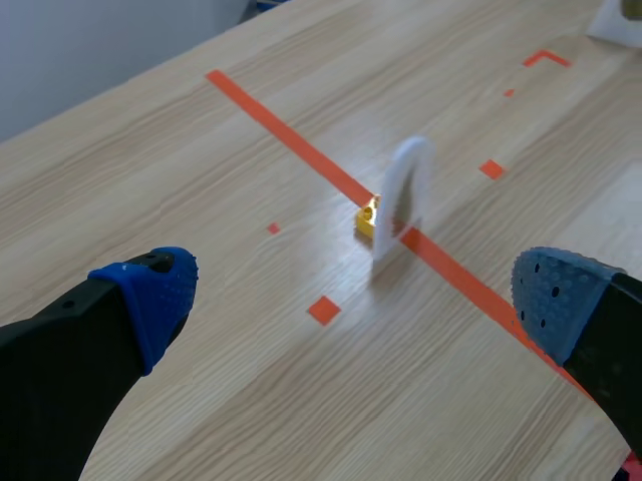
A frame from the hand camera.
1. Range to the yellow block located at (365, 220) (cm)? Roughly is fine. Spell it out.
Thirty-four centimetres
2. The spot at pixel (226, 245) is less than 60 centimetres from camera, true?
Yes
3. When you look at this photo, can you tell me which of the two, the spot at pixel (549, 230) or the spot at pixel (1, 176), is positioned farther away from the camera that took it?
The spot at pixel (1, 176)
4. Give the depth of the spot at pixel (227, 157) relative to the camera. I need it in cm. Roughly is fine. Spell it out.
Forty centimetres
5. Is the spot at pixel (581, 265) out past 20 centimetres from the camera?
No
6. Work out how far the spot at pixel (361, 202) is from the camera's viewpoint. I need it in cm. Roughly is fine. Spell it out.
Thirty-six centimetres
